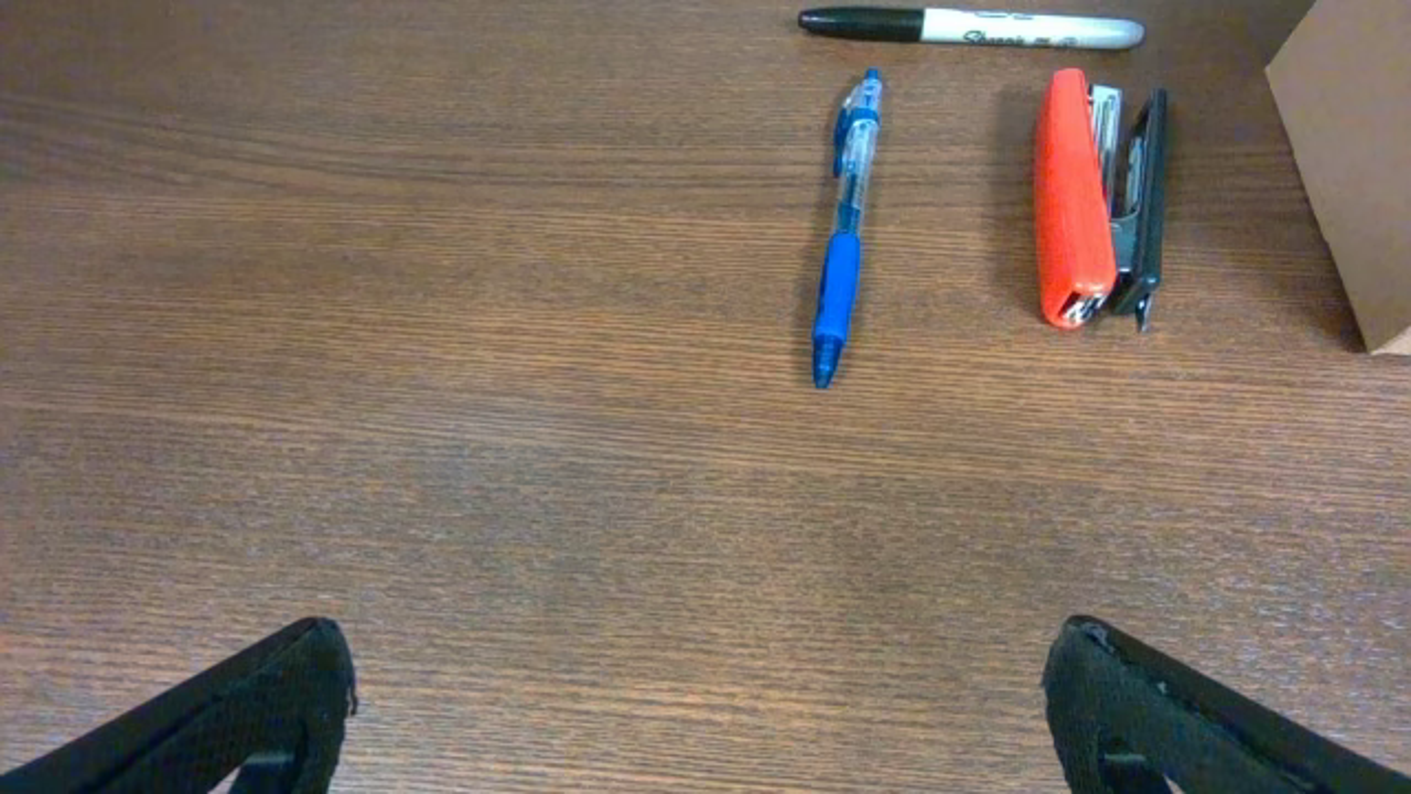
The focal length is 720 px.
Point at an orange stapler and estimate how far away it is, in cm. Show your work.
Pixel: (1099, 210)
Edges: (1037, 197), (1163, 201)
Size in pixels = √((1163 − 1037)² + (201 − 197)²) = 126 px
Actual size ≈ 4.1 cm
Depth = focal length × actual size / size in pixels = 720 × 4.1 / 126 = 23.4 cm
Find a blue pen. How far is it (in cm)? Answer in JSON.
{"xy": [860, 117], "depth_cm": 26.8}
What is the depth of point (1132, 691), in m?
0.077
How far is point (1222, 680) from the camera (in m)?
0.183
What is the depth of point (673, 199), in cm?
26.6
